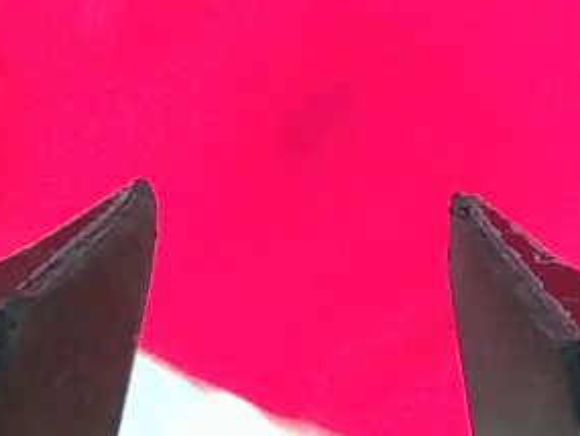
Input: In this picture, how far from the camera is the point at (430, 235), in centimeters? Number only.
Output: 29.5
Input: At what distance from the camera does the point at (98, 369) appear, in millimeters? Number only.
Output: 120
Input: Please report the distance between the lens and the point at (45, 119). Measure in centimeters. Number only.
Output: 27.6
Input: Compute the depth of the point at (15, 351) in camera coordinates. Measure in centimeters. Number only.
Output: 8.9
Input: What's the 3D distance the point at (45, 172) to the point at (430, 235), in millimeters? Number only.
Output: 139
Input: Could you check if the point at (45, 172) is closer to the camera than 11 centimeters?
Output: no
